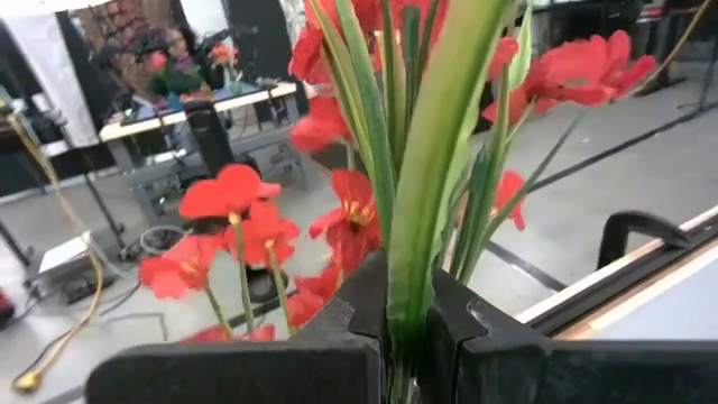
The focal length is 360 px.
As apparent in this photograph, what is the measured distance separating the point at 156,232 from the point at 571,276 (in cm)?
261.9

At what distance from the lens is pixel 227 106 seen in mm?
2466

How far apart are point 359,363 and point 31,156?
278.4cm

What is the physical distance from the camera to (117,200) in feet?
9.988

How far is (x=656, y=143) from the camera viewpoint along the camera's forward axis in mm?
2727

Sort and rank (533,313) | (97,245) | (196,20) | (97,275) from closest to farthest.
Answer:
(533,313)
(97,275)
(97,245)
(196,20)

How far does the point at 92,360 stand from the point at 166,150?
141.5 centimetres

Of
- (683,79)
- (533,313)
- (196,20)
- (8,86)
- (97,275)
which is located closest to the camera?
(533,313)

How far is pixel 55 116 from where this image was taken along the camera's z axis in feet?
7.046

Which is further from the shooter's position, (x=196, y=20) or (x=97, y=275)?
(x=196, y=20)

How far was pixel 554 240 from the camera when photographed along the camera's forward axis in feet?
6.402

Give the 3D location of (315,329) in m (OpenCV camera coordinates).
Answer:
(-0.008, 0.021, 0.062)

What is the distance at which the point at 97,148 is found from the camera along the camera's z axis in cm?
256.6

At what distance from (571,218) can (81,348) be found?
2735mm

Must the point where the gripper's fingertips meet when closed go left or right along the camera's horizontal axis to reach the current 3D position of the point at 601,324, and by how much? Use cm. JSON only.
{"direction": "right", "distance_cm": 25.5}

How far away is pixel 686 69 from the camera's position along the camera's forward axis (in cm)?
356.0

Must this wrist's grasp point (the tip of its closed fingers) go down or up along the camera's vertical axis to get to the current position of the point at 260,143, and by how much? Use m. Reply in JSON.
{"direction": "up", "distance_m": 0.490}

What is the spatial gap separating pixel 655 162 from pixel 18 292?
4.332 m

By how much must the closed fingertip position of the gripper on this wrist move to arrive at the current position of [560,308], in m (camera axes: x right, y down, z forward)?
(0.216, 0.098, 0.303)

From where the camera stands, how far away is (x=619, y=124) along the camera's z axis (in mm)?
3146

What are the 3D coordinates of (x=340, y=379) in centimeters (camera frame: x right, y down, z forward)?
(-0.2, 1.7, 3.6)

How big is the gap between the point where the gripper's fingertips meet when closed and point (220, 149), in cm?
161.4

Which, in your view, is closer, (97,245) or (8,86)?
(8,86)

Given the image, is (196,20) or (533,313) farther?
(196,20)

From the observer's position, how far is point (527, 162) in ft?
9.243

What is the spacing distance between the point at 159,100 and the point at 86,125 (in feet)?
1.703

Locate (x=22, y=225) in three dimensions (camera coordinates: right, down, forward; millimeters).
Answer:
(-2959, 168, 3131)
